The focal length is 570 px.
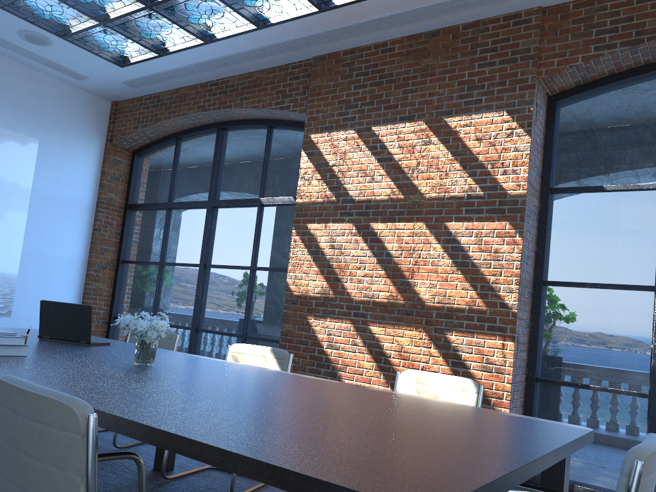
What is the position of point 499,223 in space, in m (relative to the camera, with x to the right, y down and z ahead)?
(1.44, -0.38, 4.76)

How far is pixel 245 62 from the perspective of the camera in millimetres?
6534

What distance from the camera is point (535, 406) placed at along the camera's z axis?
4.85m

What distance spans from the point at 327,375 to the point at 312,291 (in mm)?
865

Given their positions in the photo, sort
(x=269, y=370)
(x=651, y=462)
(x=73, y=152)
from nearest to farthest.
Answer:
(x=651, y=462) < (x=269, y=370) < (x=73, y=152)

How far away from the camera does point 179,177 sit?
314 inches

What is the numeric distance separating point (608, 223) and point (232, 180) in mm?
4497

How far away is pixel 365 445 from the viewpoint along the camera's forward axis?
5.57 ft

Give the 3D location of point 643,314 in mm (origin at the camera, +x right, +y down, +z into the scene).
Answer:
(2493, 360, 4486)

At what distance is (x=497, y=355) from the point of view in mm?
4618

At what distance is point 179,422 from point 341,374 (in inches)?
149

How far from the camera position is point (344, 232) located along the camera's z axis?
565 cm

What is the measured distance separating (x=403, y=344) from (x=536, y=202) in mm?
1694

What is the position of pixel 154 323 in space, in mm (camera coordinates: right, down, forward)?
(-940, 296, 3078)

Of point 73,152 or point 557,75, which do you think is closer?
point 557,75

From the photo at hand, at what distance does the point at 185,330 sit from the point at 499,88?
4.85m

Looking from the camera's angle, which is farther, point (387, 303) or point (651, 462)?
point (387, 303)

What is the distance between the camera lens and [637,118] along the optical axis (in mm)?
4706

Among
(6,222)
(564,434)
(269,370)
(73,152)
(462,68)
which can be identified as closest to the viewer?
(564,434)

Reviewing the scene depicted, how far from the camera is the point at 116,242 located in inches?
330

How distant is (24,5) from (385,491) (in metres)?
6.43

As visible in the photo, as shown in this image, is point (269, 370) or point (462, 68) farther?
point (462, 68)

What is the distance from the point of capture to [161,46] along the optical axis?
640 centimetres
